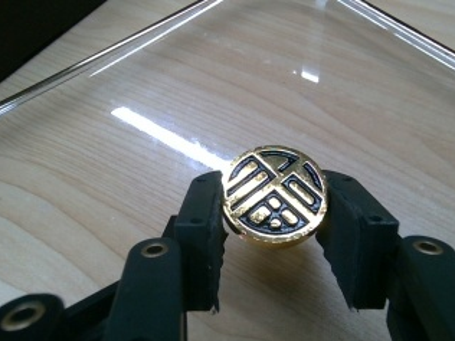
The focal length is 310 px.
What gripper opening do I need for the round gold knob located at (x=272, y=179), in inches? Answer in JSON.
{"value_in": 1.1}
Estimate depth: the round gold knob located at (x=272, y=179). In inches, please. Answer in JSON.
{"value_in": 3.5}
